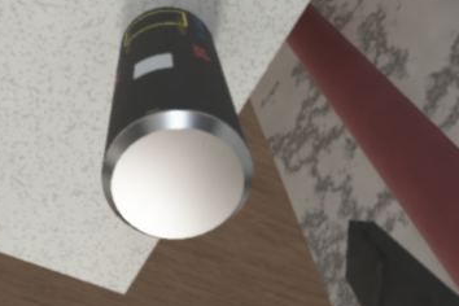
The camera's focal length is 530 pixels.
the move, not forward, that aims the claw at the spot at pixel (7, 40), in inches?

4 inches left / 2 inches up.

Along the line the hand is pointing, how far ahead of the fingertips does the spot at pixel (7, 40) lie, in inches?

7 inches.

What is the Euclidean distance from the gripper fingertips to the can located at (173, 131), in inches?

2 inches.

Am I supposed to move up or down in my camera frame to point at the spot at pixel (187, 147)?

Up.

